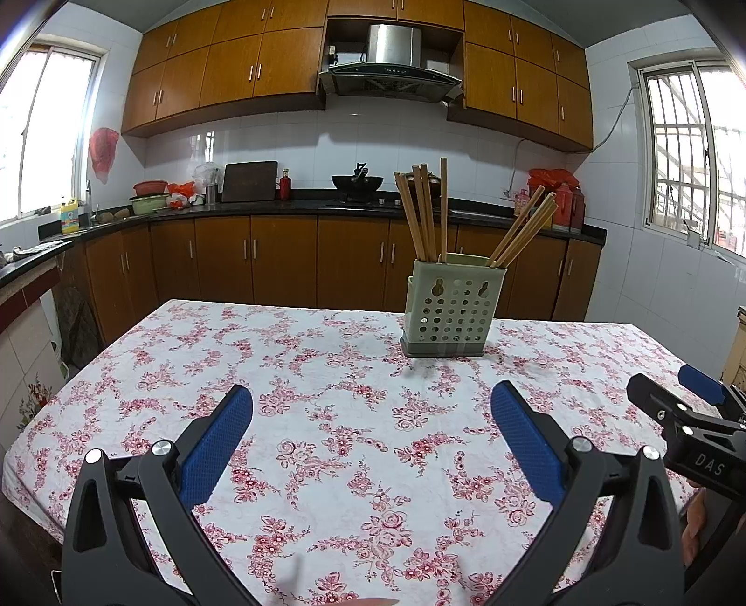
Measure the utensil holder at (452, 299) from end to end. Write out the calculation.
Physical size ≈ 15.3 cm
Endpoints: (447, 356), (459, 254)
Size in pixels = √((459 - 447)² + (356 - 254)²) = 103 px
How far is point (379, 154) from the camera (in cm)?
180.8
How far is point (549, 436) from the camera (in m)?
0.07
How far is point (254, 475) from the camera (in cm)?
19.8
